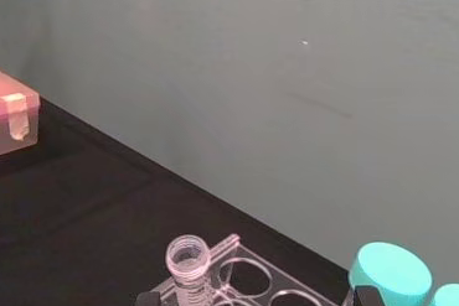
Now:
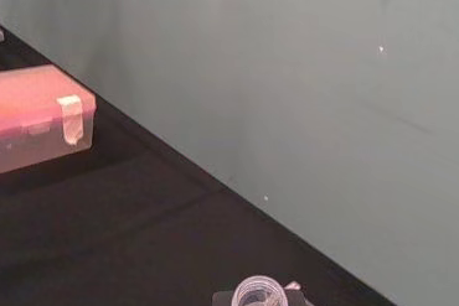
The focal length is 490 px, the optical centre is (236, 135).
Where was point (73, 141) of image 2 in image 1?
[19, 137]
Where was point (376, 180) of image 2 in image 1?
[308, 165]
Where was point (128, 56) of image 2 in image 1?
[62, 63]
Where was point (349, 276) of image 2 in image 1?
[285, 240]
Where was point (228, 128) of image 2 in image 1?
[167, 127]
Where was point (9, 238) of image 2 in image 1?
out of view
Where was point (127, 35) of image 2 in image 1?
[59, 42]
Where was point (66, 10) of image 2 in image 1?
out of view
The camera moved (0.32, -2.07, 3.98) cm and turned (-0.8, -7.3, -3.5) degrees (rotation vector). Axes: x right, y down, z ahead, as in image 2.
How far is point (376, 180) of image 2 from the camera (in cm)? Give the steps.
In image 1: (308, 165)
Lens distortion: small
Corrected for the turn = (308, 165) rotated by (0.8, 7.3, 3.5) degrees = (371, 165)
Parallax in y = 165 − 180 = -15 px
Pixels from centre = 165 − 135 = 30 px
Depth = (focal length × move down − pixels from centre × move ahead) / parallax = (490 × (-2.07) − 30 × 3.98) / (-15) = (-1014.3 − 119.4) / (-15) = -1133.7 / (-15) = 75.6 cm
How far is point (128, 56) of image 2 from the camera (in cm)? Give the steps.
In image 1: (62, 63)
Lens distortion: small
Corrected for the turn = (62, 63) rotated by (0.8, 7.3, 3.5) degrees = (134, 50)
Parallax in x = 134 − 128 = 6 px, too small to triangulate
Estimated depth ≈ 110.8 cm
